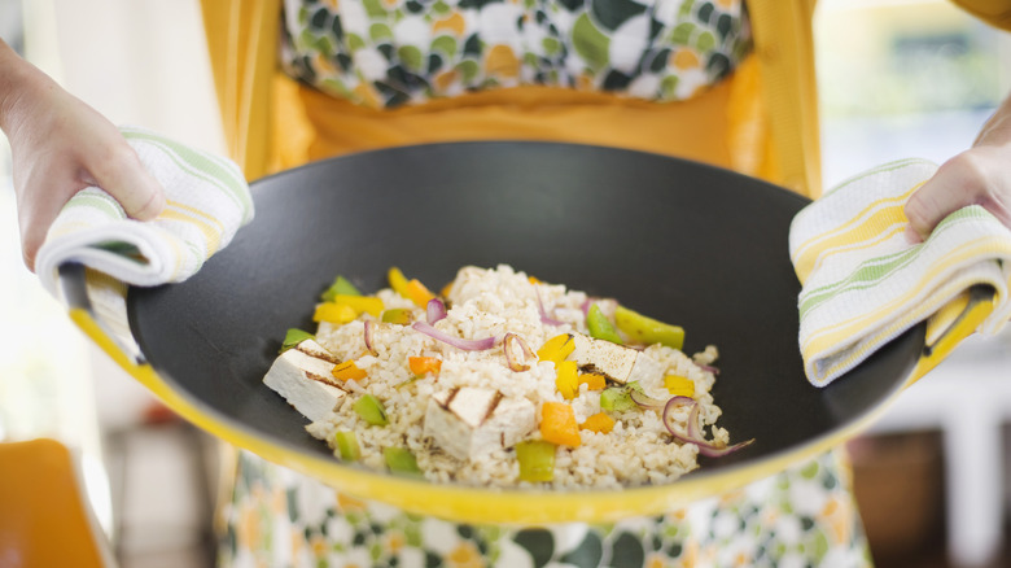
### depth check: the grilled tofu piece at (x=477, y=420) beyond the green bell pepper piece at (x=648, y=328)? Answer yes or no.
no

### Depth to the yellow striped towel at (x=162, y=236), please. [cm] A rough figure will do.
approximately 41 cm

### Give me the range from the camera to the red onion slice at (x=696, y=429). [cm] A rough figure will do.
approximately 44 cm

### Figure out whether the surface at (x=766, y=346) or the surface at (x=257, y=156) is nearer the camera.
the surface at (x=766, y=346)

